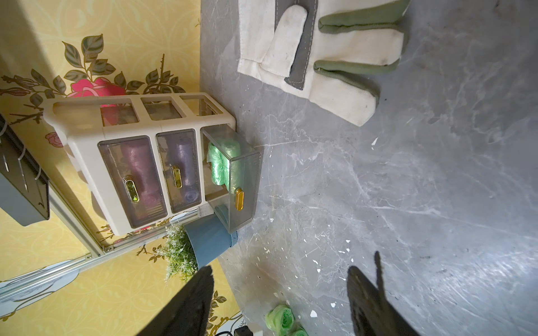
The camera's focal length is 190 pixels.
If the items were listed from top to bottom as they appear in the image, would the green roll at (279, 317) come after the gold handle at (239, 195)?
yes
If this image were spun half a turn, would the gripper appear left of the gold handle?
yes
